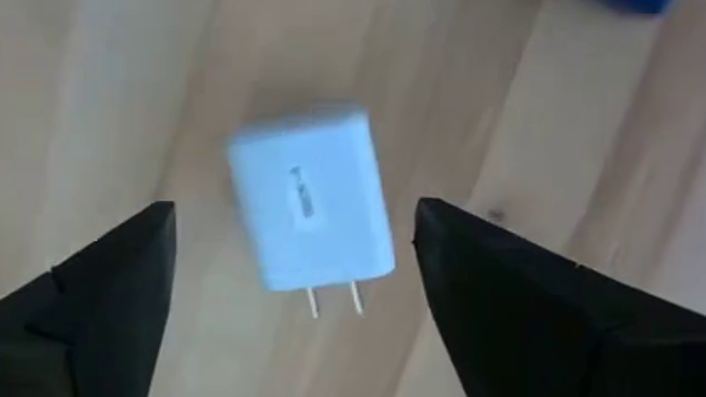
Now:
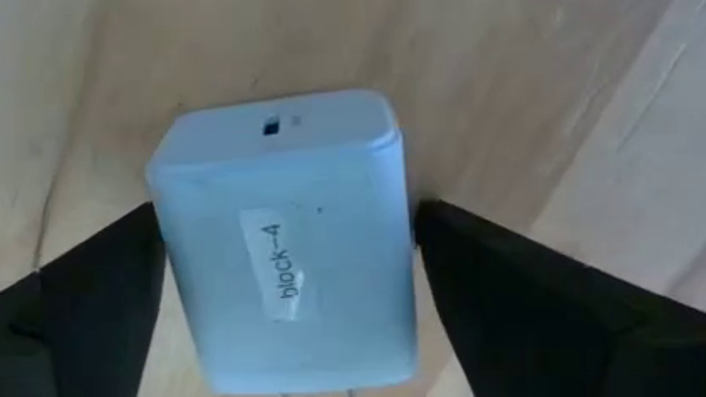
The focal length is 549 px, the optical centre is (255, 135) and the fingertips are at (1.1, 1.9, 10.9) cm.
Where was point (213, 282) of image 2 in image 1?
[264, 210]
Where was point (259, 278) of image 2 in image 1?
[290, 202]
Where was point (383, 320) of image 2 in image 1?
[369, 232]
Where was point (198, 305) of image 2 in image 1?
[256, 227]
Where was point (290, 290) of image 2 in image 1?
[309, 209]
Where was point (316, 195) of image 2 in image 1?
[321, 153]
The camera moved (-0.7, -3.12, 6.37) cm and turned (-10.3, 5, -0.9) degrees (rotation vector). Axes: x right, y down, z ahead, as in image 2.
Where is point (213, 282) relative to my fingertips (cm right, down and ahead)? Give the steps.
Same point in image 1: (264, 210)
Lens distortion: small
Corrected for the turn = (264, 210) rotated by (10.3, -5, 0.9) degrees = (216, 111)
Shift in y = 111 − 282 = -171 px
Pixels from centre = 111 − 135 = -24 px
Depth = (focal length × move down − pixels from centre × move ahead) ÷ shift = (549 × (-3.12) − (-24) × 6.37) ÷ (-171) = (-1712.88 − (-152.88)) ÷ (-171) = -1560 ÷ (-171) = 9.1 cm
Right of the camera = (x − centre x) × depth ÷ focal length = (213 − 255) × 9.1 ÷ 549 = -0.7 cm
Down from the camera = (y − centre y) × depth ÷ focal length = (282 − 135) × 9.1 ÷ 549 = 2.4 cm
From the fingertips = (right, down, depth) − fingertips = (-0.7, 2.4, 9.1) − (1.1, 1.9, 10.9) = (-1.8, 0.5, -1.8) cm
Between the fingers? yes
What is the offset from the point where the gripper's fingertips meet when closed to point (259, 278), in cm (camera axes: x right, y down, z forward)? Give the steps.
Same point in image 1: (290, 202)
Lens distortion: small
Corrected for the turn = (290, 202) rotated by (10.3, -5, 0.9) degrees = (242, 103)
Shift in y = 103 − 278 = -175 px
Pixels from centre = 103 − 135 = -32 px
Depth = (focal length × move down − pixels from centre × move ahead) ÷ shift = (549 × (-3.12) − (-32) × 6.37) ÷ (-175) = (-1712.88 − (-203.84)) ÷ (-175) = -1509.04 ÷ (-175) = 8.6 cm
Right of the camera = (x − centre x) × depth ÷ focal length = (259 − 255) × 8.6 ÷ 549 = 0.1 cm
Down from the camera = (y − centre y) × depth ÷ focal length = (278 − 135) × 8.6 ÷ 549 = 2.2 cm
From the fingertips = (right, down, depth) − fingertips = (0.1, 2.2, 8.6) − (1.1, 1.9, 10.9) = (-1.0, 0.3, -2.3) cm
Between the fingers? yes
